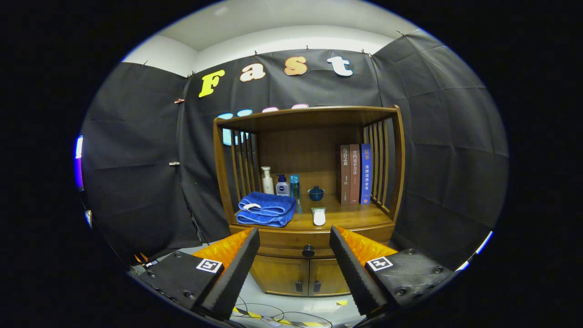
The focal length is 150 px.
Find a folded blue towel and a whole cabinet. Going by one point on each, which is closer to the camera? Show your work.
Folded blue towel: at (265, 210), depth ~ 46.1 cm
Whole cabinet: at (307, 273), depth ~ 41.8 cm
Depths: 41.8 < 46.1
Closer: whole cabinet
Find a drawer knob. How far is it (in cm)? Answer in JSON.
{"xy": [308, 250], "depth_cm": 38.5}
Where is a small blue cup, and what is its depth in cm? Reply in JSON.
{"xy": [316, 193], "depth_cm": 62.9}
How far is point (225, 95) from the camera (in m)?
1.049
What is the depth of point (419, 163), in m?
0.707
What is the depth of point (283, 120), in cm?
45.3
